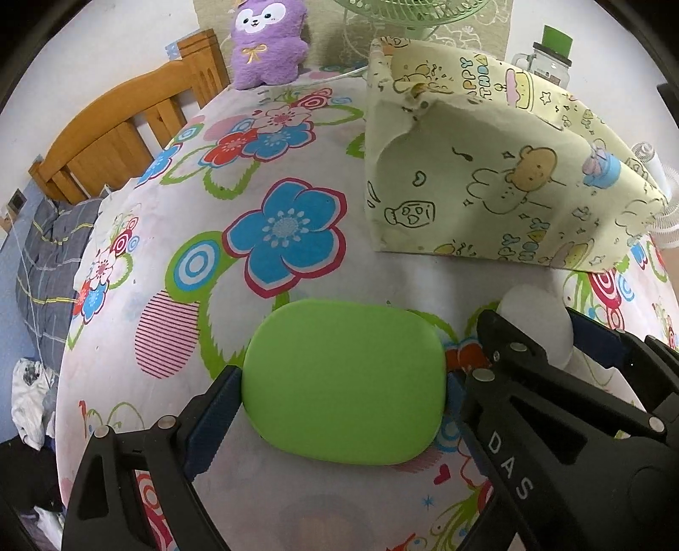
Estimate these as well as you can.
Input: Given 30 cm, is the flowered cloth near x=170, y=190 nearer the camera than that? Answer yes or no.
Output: yes
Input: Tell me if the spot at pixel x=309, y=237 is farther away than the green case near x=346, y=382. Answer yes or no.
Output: yes
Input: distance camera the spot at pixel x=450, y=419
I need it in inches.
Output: The distance between the lens and the spot at pixel x=450, y=419 is 4.2 in.
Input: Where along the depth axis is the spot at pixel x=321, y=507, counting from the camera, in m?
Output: From the viewpoint of this photo, the spot at pixel x=321, y=507 is 0.092 m away.
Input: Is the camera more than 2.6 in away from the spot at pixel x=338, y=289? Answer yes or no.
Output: yes
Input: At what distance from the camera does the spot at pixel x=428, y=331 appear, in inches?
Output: The spot at pixel x=428, y=331 sits 4.4 in from the camera.
